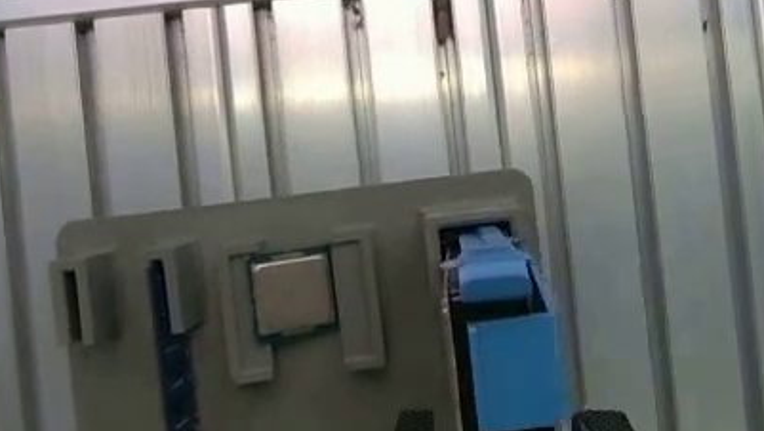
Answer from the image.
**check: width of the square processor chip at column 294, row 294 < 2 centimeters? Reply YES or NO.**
NO

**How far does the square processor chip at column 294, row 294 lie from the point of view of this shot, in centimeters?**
31.6 centimeters

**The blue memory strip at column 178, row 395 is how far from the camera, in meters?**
0.307 meters

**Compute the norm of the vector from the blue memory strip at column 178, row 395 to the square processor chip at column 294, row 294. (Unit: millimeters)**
61 millimeters

